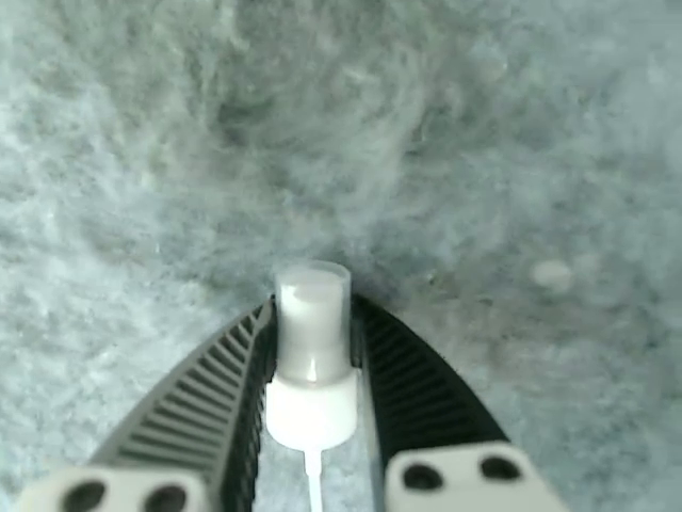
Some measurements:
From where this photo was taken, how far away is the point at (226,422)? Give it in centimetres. About 9.1 cm.
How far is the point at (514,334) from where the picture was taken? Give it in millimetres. About 128 mm.
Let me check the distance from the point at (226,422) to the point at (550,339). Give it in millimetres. About 86 mm.
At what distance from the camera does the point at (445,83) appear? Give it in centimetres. About 10.5 cm.
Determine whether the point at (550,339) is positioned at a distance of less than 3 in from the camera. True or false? False.
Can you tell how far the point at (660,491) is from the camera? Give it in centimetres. About 14.6 cm.
